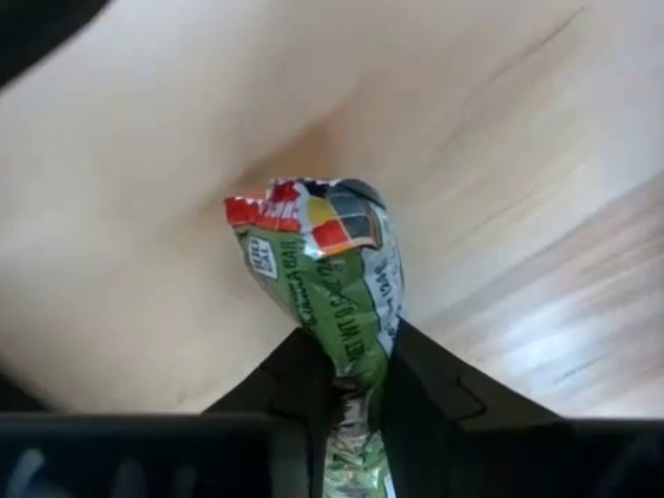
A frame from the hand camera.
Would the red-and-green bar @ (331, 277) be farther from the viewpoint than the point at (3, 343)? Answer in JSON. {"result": false}
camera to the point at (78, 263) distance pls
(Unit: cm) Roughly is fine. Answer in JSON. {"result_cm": 10}
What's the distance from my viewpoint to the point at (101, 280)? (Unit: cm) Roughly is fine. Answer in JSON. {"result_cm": 11}
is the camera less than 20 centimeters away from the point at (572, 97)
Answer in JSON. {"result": true}
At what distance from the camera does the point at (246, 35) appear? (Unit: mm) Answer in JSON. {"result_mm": 81}
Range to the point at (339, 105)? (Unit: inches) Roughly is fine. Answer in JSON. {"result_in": 3}
